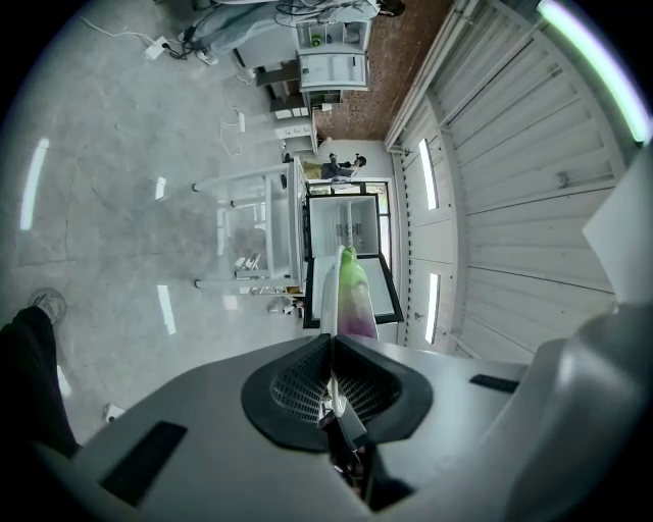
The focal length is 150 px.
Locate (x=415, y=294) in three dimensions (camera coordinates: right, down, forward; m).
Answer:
(2.035, 0.842, 3.411)

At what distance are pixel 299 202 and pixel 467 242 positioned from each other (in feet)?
7.872

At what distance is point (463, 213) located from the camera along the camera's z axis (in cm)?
180.4

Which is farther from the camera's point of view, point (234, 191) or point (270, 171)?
point (234, 191)

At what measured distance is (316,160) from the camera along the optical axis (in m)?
3.606

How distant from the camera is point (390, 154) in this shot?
3621 millimetres

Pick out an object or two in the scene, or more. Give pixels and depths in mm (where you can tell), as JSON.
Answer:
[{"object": "eggplant", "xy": [353, 301]}, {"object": "plate", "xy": [330, 297]}, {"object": "open fridge", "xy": [345, 222], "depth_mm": 1159}]

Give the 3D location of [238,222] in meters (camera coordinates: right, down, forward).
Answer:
(-0.976, -0.385, 1.446)

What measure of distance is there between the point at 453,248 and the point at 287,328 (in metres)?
3.222

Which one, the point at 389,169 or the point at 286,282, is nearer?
the point at 286,282

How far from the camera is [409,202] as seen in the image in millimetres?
3522

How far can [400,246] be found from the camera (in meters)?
3.754

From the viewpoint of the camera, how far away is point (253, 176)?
0.863 m

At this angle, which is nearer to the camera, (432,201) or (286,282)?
(286,282)

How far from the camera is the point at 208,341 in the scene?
2.973ft

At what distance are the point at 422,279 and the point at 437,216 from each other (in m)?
1.403

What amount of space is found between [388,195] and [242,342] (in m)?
4.508

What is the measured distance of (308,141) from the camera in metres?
3.020
